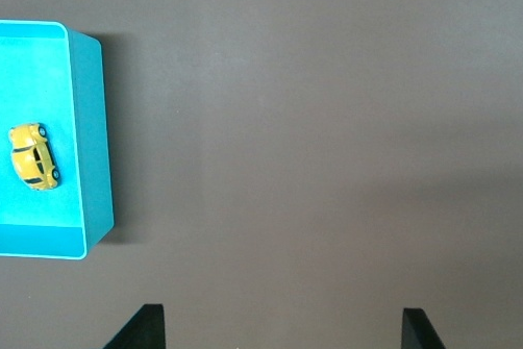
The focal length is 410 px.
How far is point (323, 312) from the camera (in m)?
0.693
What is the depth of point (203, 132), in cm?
62.8
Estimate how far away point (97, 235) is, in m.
0.600
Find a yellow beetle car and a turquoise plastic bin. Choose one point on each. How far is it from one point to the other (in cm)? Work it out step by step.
Yellow beetle car: pixel (36, 169), depth ≈ 61.0 cm
Turquoise plastic bin: pixel (36, 69), depth ≈ 61.1 cm
Difference across the image ≈ 15.3 cm
Depth difference = 61.1 − 61.0 = 0.1 cm
Straight-line distance = √(difference across the image² + depth difference²) = √(15.3² + 0.1²) = 15.3 cm
